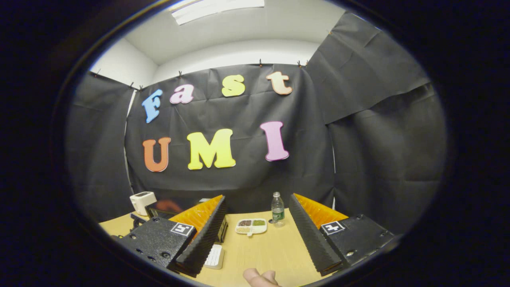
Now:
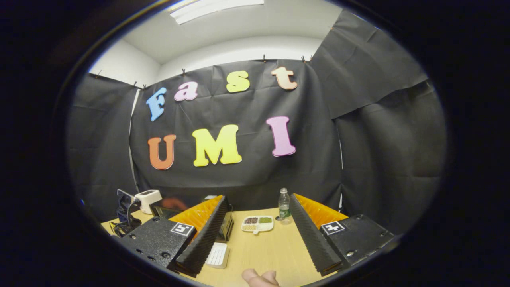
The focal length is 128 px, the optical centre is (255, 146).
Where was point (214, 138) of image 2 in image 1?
[208, 142]
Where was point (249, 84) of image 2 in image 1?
[244, 89]
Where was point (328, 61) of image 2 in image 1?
[324, 67]
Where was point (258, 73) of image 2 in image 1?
[254, 78]
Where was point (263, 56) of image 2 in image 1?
[260, 61]
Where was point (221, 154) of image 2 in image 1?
[215, 158]
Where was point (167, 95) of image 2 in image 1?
[162, 97]
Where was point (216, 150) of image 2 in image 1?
[210, 153]
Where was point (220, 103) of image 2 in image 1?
[215, 106]
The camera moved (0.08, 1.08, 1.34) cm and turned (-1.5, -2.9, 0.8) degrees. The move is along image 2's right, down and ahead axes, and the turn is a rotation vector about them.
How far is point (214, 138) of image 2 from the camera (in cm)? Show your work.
Same point in image 1: (208, 142)
Lens distortion: small
Without the rotation = (208, 142) rotated by (1.5, 2.9, -0.8) degrees = (215, 139)
Parallax in x = 215 − 214 = 1 px, too small to triangulate
Depth by eye ≈ 90.4 cm
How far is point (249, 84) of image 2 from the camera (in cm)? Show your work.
Same point in image 1: (244, 89)
Lens distortion: too large to triangulate
Depth by eye ≈ 96.1 cm
